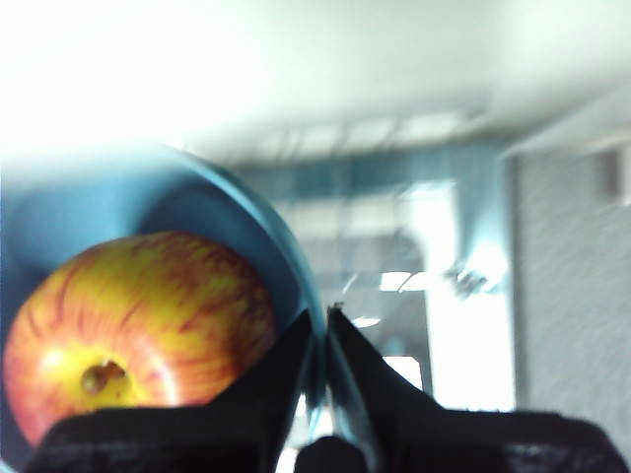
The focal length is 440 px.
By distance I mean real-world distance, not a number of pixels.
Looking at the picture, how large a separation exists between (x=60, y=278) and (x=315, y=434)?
0.249 feet

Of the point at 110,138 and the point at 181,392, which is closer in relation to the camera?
the point at 181,392

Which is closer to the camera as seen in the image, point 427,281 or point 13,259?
point 13,259

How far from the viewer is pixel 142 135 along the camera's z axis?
8.84 inches

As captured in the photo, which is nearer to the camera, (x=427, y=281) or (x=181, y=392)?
(x=181, y=392)

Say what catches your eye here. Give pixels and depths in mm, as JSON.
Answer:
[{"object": "red-and-yellow apple", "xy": [139, 326], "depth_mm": 107}, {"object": "bowl", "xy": [212, 207], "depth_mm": 132}]

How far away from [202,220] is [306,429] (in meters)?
0.068

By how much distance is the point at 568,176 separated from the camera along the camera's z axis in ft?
0.715

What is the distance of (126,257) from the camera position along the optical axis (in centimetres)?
11.7

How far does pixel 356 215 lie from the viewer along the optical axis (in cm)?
25.6

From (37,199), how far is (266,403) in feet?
0.354

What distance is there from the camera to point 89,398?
0.369ft

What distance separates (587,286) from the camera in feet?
0.727

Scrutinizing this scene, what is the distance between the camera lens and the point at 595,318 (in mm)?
222

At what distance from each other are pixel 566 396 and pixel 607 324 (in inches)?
1.71

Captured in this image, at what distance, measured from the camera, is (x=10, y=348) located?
11.8cm

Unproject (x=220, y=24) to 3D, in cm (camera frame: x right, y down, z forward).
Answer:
(-3.0, -6.1, 13.0)

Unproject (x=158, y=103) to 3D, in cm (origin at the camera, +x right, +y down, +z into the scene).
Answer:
(-7.1, -5.6, 19.1)
